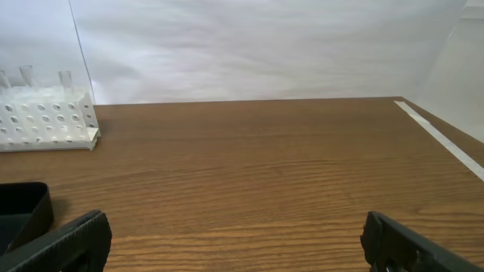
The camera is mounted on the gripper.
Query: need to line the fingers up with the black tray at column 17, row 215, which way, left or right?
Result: To grasp the black tray at column 17, row 215, the jaws have to slide left.
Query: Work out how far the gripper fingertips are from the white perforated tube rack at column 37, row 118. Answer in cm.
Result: The straight-line distance between the gripper tips and the white perforated tube rack at column 37, row 118 is 44.9cm.
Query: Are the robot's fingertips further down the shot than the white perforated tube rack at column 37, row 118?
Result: Yes.
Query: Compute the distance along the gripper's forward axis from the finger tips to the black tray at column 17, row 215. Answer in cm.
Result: Along where the gripper points, the separation between its tips and the black tray at column 17, row 215 is 12.9cm.
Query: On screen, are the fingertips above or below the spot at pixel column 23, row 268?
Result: The fingertips appear above the spot at pixel column 23, row 268 in the picture.
